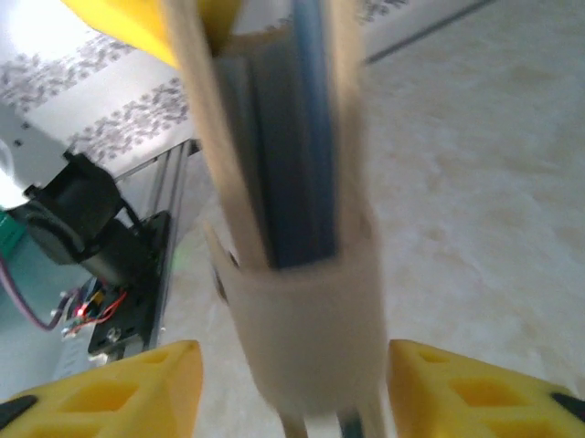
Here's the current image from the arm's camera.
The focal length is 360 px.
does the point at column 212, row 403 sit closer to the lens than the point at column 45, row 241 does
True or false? true
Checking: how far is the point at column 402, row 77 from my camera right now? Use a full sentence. The distance from the camera to the point at column 402, row 77 comes out to 48.3 centimeters.
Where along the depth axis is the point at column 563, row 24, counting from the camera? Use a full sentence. From where the picture was taken, the point at column 563, row 24 is about 40.7 centimeters away.
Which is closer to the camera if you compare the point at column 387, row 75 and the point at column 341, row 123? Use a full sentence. Depth-wise, of the point at column 387, row 75 and the point at column 341, row 123, the nearer is the point at column 341, row 123.
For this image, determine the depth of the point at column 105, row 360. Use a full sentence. In camera coordinates, the point at column 105, row 360 has a depth of 34.2 centimeters.
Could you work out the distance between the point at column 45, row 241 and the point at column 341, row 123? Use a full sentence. The vector from the point at column 45, row 241 to the point at column 341, row 123 has a length of 35.8 centimeters.
